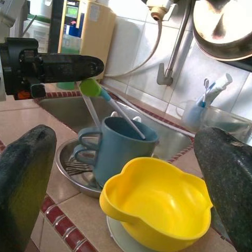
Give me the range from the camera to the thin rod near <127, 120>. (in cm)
32.7 cm
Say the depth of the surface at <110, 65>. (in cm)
89.2 cm
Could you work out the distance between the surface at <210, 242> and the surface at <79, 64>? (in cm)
28.3 cm
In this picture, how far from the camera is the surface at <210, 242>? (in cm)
28.9 cm
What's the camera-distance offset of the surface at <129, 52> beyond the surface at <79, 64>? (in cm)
59.7 cm
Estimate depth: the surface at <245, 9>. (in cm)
51.6 cm
